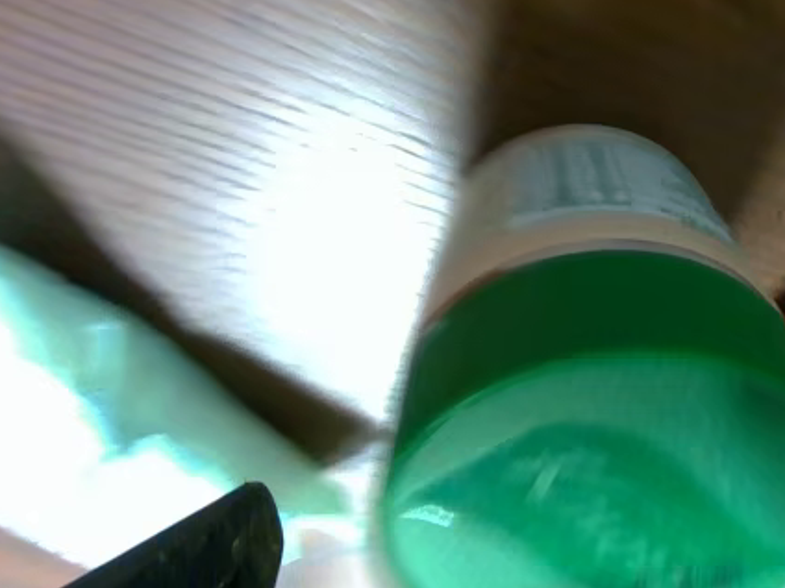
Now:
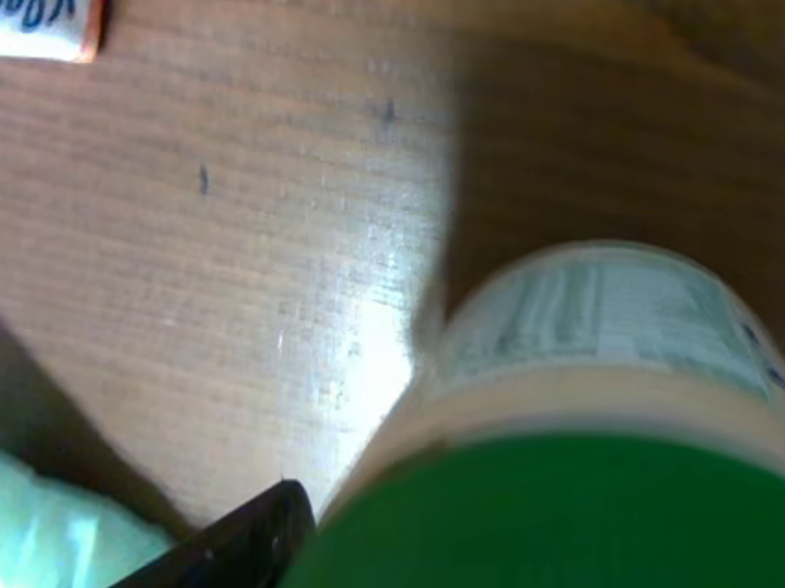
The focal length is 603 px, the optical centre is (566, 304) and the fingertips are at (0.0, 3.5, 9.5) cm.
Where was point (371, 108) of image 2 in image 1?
out of view
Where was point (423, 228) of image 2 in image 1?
[449, 92]
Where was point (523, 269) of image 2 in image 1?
[543, 139]
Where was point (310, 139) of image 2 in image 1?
out of view
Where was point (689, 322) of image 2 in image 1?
[682, 195]
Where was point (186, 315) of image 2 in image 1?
[205, 138]
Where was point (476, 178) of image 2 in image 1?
[506, 58]
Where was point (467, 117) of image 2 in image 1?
[501, 1]
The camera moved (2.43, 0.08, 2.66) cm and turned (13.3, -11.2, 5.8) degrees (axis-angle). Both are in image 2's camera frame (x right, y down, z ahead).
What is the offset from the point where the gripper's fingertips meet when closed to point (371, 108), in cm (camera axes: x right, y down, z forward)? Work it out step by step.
In image 1: out of view, so can't triangulate
Depth by eye: about 10.3 cm
Right of the camera = (x - centre x) * depth / focal length = (371 - 566) * 10.3 / 603 = -3.3 cm
Down from the camera = (y - centre y) * depth / focal length = (108 - 304) * 10.3 / 603 = -3.3 cm
From the fingertips = (right, down, depth) - fingertips = (-3.3, -3.3, 10.3) - (0.0, 3.5, 9.5) = (-3.3, -6.8, 0.8) cm
Between the fingers? no
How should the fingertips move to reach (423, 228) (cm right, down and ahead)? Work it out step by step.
In image 1: (449, 92)
Lens distortion: small
Corrected for the turn = (449, 92) rotated by (-13.3, 11.2, -5.8) degrees = (559, 249)
Parallax in x = 559 - 423 = 136 px
Pixels from centre = 559 - 566 = -7 px
Depth = (focal length * move right - pixels from centre * move ahead) / parallax = (603 * 2.43 - (-7) * 2.66) / 136 = (1465.29 - (-18.62)) / 136 = 1483.91 / 136 = 10.9 cm
Right of the camera = (x - centre x) * depth / focal length = (423 - 566) * 10.9 / 603 = -2.6 cm
Down from the camera = (y - centre y) * depth / focal length = (228 - 304) * 10.9 / 603 = -1.4 cm
From the fingertips = (right, down, depth) - fingertips = (-2.6, -1.4, 10.9) - (0.0, 3.5, 9.5) = (-2.6, -4.9, 1.4) cm
Between the fingers? no
